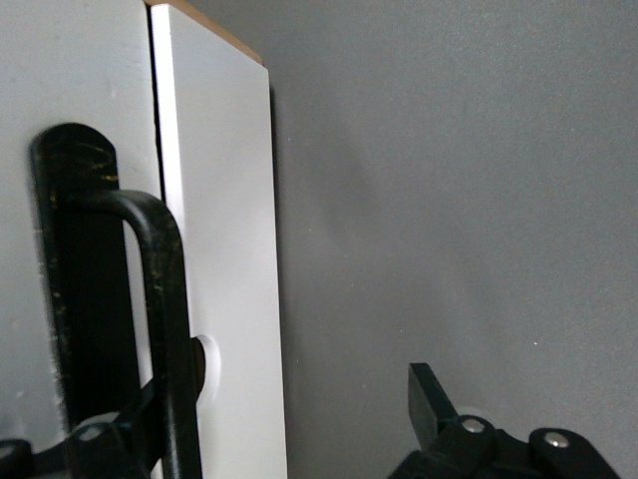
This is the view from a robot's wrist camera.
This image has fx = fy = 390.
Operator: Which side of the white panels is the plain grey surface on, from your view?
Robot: To their right
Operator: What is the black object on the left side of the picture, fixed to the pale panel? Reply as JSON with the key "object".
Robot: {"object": "handle"}
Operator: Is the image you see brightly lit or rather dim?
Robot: Rather dim
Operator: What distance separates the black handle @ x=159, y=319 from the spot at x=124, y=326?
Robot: Around 3.2 centimeters, point to point.
